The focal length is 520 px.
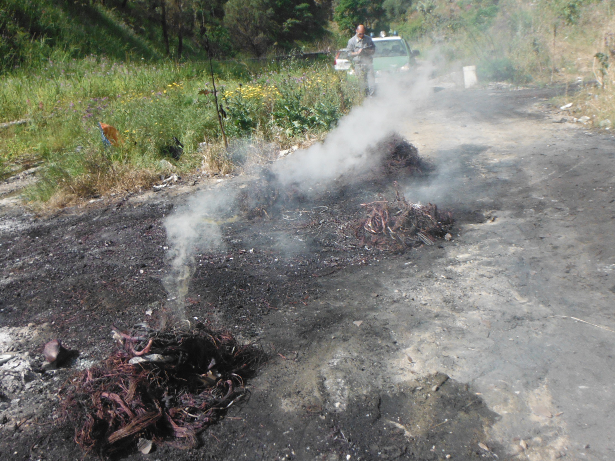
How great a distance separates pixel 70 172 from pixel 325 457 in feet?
18.6

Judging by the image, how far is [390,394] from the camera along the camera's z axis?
2.85m

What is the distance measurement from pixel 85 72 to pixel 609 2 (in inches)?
535

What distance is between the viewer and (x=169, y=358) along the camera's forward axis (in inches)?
115

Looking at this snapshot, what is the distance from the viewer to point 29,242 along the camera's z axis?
5227 mm

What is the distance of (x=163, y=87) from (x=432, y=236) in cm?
810

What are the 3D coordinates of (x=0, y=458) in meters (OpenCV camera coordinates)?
(-1.49, 1.10, 2.60)

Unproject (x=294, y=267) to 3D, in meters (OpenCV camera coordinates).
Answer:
(-0.11, 0.30, 4.30)

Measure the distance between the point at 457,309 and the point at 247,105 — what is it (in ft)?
17.5

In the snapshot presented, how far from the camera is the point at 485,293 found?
3691mm

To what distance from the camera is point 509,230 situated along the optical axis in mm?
4677

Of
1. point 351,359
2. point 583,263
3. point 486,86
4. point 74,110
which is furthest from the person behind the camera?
point 486,86

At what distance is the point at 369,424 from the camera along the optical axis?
267cm

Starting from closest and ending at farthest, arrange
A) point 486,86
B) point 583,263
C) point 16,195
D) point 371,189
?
point 583,263, point 371,189, point 16,195, point 486,86

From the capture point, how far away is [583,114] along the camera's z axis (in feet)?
28.2

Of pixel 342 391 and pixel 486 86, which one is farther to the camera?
pixel 486 86

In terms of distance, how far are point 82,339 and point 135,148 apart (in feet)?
14.6

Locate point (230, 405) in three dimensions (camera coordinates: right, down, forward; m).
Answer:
(-0.42, 0.94, 2.87)

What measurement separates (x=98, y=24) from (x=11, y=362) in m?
18.6

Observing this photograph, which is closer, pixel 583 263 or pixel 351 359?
pixel 351 359

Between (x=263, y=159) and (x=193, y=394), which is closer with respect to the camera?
(x=193, y=394)

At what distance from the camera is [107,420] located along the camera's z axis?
8.77 ft

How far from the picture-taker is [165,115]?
7921 mm
